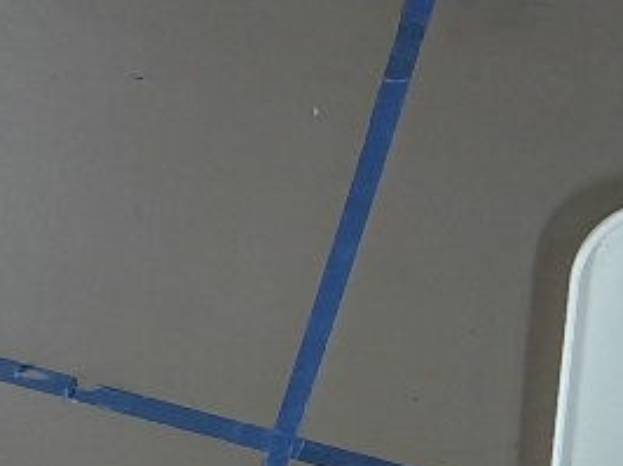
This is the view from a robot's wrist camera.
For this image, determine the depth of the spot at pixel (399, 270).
Roughly 430 millimeters from the viewpoint.
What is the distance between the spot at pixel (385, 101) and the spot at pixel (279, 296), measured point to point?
The distance is about 86 millimeters.
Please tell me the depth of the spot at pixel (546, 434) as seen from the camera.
The spot at pixel (546, 434) sits about 446 millimeters away.
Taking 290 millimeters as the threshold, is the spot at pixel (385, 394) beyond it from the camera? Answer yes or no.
yes
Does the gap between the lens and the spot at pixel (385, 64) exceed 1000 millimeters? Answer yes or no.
no
